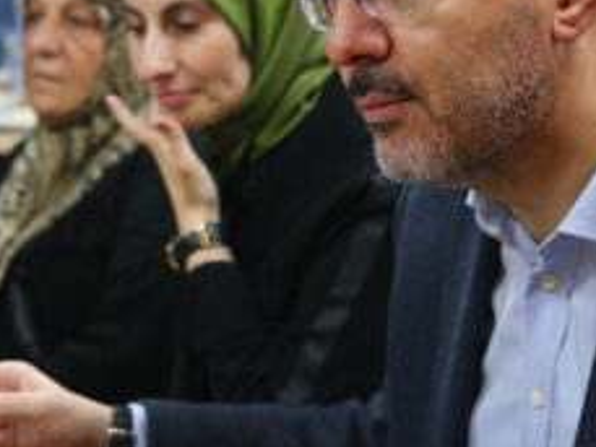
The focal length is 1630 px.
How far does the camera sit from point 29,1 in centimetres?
296

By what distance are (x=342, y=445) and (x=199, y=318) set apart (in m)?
0.45

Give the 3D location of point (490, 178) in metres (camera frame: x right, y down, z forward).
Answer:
(0.17, -0.04, 1.45)

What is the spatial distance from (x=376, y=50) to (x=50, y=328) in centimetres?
148

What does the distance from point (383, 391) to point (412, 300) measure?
0.15 meters

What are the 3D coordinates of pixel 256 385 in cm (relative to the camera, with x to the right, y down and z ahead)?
(-5, 21, 211)

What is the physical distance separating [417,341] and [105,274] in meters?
1.17

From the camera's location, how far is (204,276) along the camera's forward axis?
220 centimetres

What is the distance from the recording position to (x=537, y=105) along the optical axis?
1401mm

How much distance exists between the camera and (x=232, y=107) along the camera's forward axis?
2.40m

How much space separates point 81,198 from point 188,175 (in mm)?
477

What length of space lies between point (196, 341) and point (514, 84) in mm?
886

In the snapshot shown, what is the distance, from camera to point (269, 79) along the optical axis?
2390 mm

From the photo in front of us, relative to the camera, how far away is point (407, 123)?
4.66ft

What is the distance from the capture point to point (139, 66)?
245cm

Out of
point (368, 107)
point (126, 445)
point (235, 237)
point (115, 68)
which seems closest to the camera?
point (368, 107)

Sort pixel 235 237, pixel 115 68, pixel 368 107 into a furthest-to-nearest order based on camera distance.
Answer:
1. pixel 115 68
2. pixel 235 237
3. pixel 368 107

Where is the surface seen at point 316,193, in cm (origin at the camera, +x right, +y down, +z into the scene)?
(2, -4, 226)

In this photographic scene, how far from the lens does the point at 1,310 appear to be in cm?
286

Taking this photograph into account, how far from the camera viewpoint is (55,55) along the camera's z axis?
2.88 metres

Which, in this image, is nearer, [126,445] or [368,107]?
[368,107]

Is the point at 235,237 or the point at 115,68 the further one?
the point at 115,68
